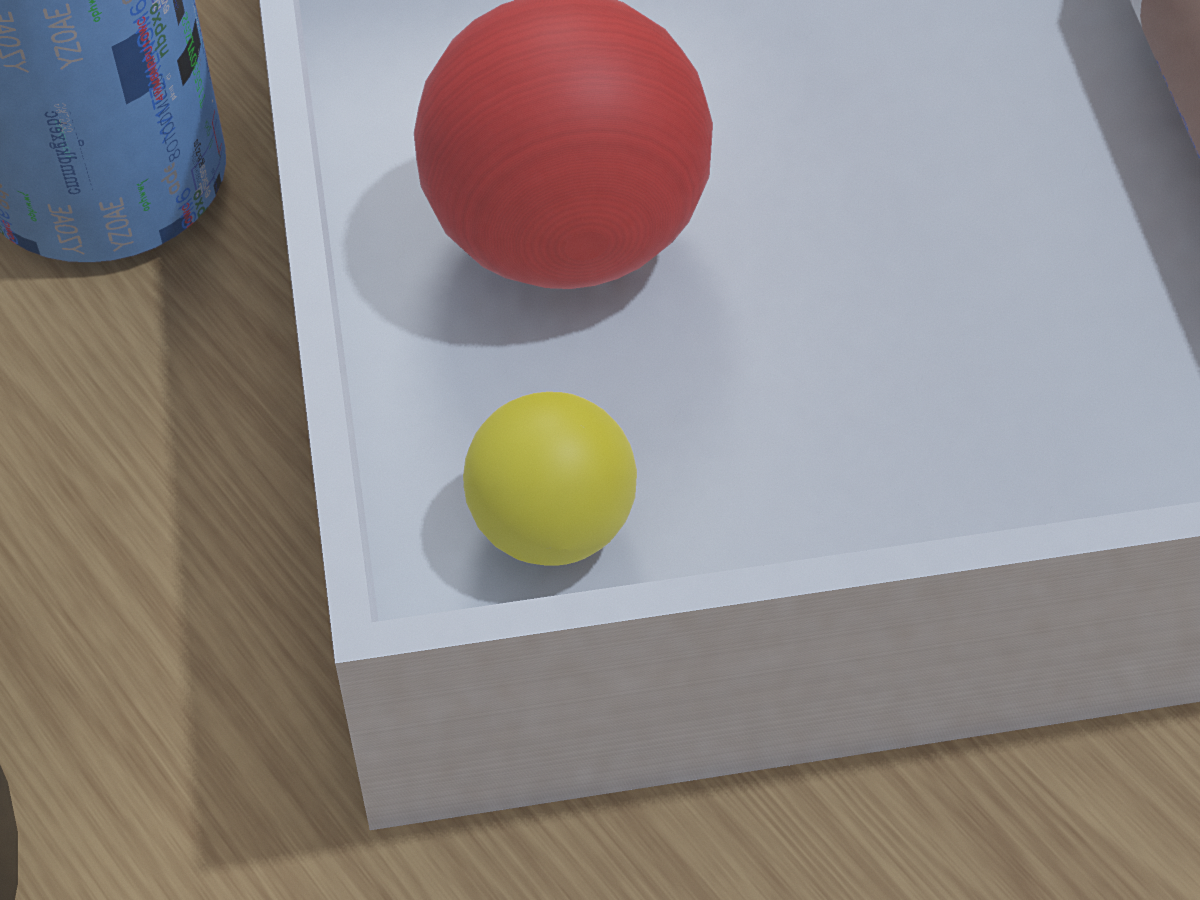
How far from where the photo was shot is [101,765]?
1.550 feet

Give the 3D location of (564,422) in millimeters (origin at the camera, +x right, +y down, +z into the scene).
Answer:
(-8, -6, 474)

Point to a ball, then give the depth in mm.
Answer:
[550,478], 469 mm

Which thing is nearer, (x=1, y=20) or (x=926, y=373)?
(x=1, y=20)

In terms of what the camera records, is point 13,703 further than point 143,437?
No

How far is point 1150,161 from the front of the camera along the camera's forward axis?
1.872ft

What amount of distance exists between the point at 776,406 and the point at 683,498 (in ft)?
0.117

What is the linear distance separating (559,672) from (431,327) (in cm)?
14.4

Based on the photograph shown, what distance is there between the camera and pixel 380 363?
0.532 meters

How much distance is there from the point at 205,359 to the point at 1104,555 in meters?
0.234

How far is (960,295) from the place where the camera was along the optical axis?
1.786ft

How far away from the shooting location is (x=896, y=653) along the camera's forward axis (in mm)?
438

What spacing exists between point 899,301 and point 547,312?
9.0 centimetres

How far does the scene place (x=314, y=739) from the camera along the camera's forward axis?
18.75 inches

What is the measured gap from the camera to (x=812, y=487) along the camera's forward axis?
0.511m

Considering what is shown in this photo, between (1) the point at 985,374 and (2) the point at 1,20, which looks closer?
(2) the point at 1,20

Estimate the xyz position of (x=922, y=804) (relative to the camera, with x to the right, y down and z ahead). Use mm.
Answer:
(71, 78, 468)

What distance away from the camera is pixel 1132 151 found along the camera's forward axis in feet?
1.878
